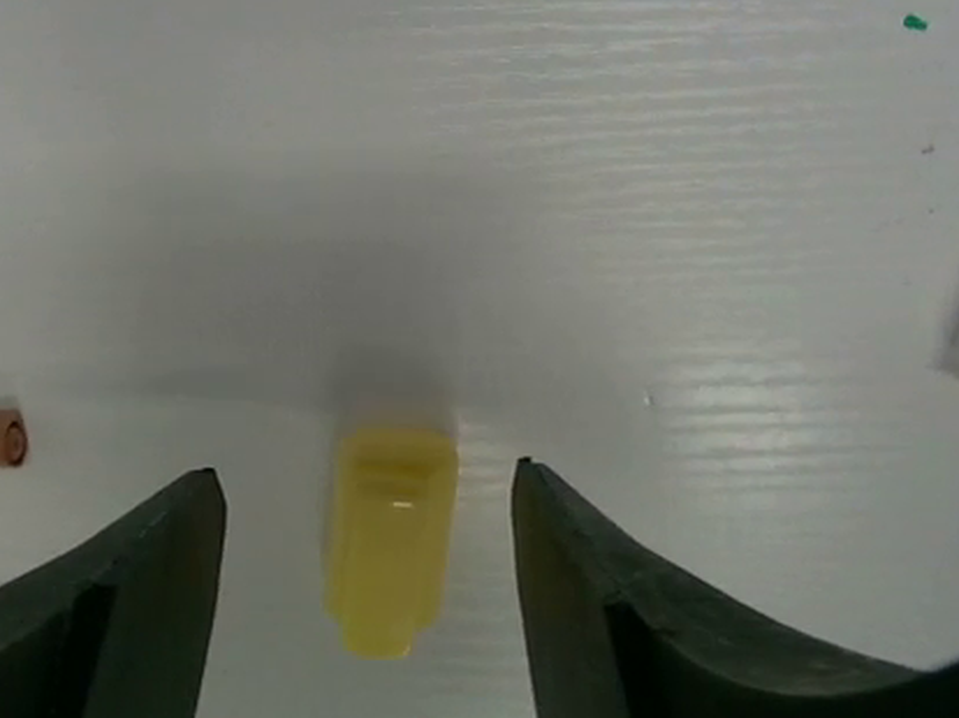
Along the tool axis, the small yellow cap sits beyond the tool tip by 0.007 meters.
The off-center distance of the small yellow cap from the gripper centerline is 0.004 meters right.
